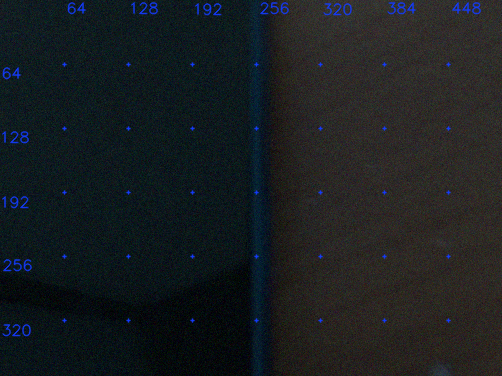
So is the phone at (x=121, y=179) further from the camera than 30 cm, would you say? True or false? False
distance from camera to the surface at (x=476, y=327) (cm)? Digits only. 11.2
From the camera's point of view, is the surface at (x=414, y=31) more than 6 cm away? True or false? True
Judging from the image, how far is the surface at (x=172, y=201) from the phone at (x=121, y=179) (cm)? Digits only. 1.4
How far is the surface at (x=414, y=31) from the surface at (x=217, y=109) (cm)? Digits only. 4.2
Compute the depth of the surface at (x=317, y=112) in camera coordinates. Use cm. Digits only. 13.9
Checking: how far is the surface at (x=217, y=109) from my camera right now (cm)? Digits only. 13.7
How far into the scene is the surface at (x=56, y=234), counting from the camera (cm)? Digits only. 14.3
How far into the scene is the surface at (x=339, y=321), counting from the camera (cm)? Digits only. 12.2
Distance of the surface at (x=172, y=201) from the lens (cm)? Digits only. 13.4
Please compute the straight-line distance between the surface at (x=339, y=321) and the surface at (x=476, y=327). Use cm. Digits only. 2.5
